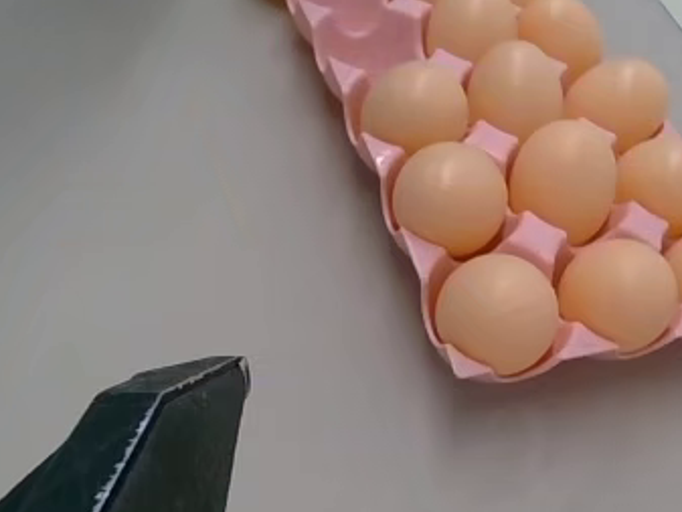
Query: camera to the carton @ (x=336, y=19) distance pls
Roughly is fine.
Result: 0.37 meters
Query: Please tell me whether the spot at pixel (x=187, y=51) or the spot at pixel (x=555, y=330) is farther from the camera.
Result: the spot at pixel (x=187, y=51)
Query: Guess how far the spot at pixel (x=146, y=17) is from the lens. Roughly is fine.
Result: 0.38 meters
